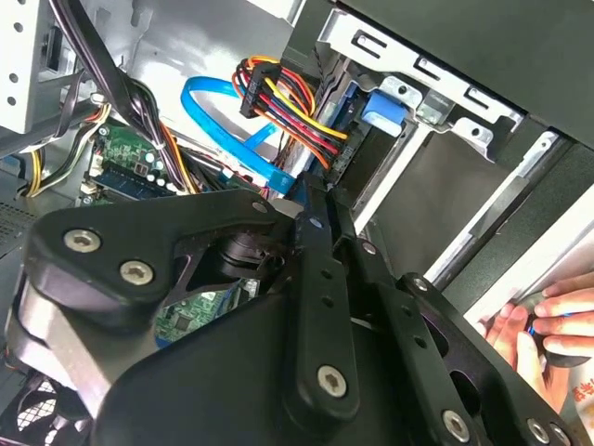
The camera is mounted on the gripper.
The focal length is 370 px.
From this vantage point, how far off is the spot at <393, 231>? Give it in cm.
It's 28.4 cm away.
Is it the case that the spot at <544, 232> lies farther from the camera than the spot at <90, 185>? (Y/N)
N
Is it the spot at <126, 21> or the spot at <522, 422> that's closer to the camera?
The spot at <522, 422> is nearer.
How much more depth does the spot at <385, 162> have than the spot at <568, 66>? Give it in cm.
About 4.1 cm further away.
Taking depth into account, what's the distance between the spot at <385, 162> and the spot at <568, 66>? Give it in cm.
Close to 7.2 cm.
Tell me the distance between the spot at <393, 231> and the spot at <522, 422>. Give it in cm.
That's roughly 21.2 cm.
